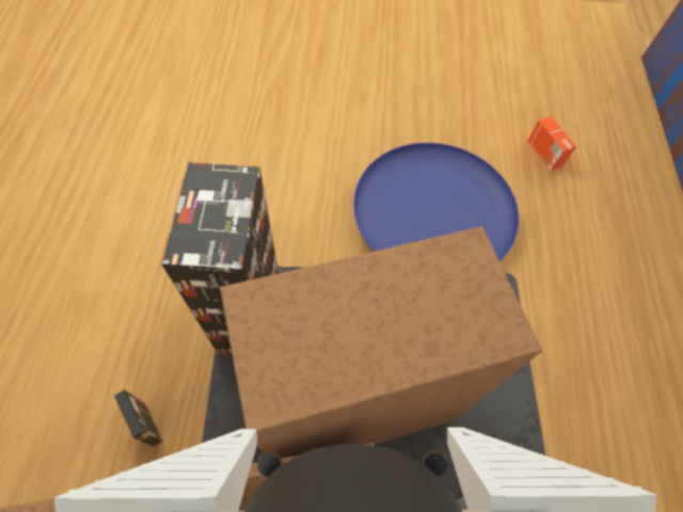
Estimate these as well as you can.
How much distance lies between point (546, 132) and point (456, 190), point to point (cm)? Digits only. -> 14.3
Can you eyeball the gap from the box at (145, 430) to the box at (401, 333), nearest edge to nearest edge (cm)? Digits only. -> 10.5
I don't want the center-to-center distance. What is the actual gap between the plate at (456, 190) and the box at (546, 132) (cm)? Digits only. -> 8.0
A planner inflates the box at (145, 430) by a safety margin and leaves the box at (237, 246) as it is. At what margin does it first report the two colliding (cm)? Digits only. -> 8.5
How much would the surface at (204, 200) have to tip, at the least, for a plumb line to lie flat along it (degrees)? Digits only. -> 90
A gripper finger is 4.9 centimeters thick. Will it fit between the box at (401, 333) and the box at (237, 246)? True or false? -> False.
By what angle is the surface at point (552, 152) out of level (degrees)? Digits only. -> 90
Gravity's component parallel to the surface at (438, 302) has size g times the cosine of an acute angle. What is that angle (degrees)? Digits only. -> 90
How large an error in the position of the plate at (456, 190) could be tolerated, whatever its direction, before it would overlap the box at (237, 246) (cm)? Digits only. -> 10.8
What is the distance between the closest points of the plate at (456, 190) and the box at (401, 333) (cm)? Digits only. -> 6.3
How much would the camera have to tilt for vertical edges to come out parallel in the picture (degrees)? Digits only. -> 62
